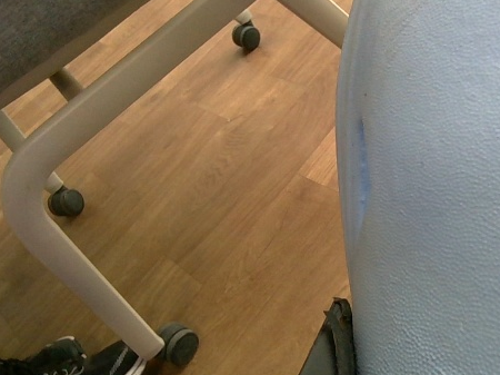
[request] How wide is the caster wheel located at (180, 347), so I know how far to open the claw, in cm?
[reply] 5.5 cm
